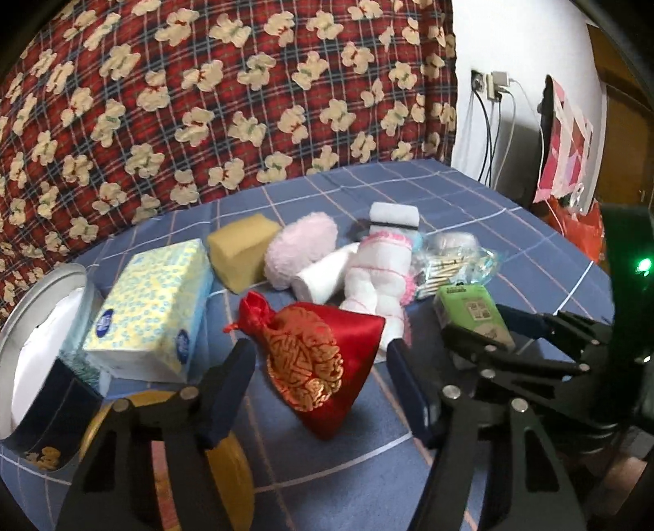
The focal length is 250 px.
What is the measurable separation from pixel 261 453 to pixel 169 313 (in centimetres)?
11.6

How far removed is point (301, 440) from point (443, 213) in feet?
1.16

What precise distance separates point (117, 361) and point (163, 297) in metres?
0.07

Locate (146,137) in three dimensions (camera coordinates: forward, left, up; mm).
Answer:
(303, 302, 246)

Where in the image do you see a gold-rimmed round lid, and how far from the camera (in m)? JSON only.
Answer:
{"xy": [233, 470], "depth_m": 0.093}

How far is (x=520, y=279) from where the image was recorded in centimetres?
21.9

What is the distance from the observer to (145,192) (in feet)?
1.21

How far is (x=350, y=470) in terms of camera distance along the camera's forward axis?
11.7 cm

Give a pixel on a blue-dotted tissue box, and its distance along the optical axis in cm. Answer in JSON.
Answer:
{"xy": [153, 306], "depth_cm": 15.5}

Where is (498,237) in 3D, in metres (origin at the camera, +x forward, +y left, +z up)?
(0.284, -0.252, 0.059)

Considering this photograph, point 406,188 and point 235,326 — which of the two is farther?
point 406,188

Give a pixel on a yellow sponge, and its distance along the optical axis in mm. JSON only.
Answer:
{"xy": [243, 249], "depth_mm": 207}

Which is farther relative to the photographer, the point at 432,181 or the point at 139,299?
the point at 432,181

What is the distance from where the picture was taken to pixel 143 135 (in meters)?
0.30

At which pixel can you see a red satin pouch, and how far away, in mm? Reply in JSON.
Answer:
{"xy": [317, 360], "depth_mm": 131}

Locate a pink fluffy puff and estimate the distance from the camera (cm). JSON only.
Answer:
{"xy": [301, 249], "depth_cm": 19.8}

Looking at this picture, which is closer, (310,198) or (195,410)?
(195,410)

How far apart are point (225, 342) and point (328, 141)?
448 mm

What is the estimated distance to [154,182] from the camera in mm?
366

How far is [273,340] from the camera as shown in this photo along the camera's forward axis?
0.15 m

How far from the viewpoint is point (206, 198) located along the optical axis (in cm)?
44.6

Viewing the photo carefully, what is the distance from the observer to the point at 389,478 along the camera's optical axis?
0.11m
